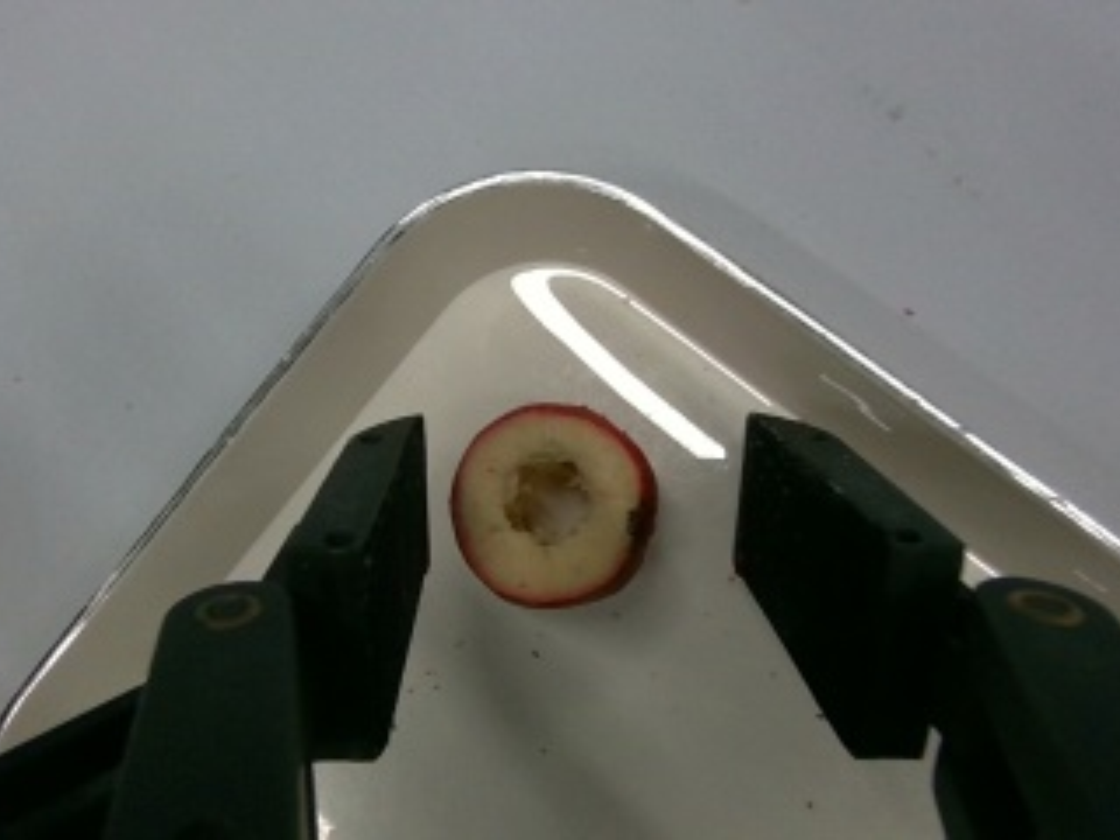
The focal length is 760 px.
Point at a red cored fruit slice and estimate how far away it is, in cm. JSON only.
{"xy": [558, 481], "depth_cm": 10.7}
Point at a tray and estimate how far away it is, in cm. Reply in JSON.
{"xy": [607, 719], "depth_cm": 11.7}
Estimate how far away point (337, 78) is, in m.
0.145
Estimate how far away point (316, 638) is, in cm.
7.0
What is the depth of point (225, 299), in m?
0.144
